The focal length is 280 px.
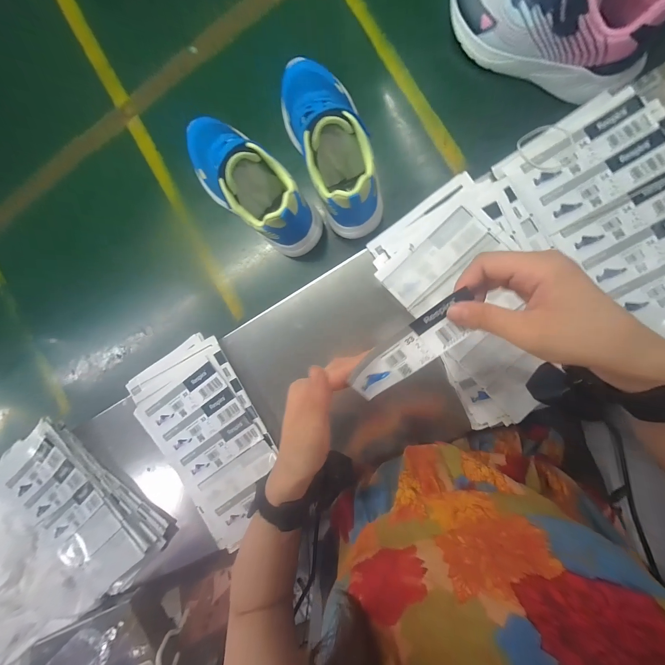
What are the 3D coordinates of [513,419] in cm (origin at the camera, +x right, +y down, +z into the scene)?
(21.2, 10.1, 32.9)

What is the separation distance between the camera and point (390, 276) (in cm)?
33.5

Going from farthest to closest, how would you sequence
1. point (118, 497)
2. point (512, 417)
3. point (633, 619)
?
point (118, 497) → point (512, 417) → point (633, 619)

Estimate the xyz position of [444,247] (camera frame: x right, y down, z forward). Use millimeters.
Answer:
(130, -99, 328)

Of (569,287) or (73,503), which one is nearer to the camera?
(569,287)

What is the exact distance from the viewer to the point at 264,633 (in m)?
0.296

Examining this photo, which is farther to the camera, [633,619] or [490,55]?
[490,55]

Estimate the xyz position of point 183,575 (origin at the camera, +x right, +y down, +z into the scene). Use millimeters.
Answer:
(-255, 414, 481)

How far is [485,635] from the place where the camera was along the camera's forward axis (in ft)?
0.550

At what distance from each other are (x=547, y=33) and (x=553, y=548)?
0.488 metres

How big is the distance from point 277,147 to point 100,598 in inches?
31.84

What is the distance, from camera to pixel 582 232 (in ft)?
1.040

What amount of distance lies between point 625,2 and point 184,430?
703 mm

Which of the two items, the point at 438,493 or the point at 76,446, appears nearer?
the point at 438,493

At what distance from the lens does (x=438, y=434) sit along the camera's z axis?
38.8 cm

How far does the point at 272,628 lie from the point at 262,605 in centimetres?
2.6

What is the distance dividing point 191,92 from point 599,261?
0.590 m

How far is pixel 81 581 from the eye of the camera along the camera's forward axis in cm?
43.4

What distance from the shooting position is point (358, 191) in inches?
11.92

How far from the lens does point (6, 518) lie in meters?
0.443

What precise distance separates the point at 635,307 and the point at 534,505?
24.7 cm

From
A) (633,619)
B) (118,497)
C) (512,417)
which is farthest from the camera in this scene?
(118,497)

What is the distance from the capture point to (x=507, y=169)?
1.062 ft
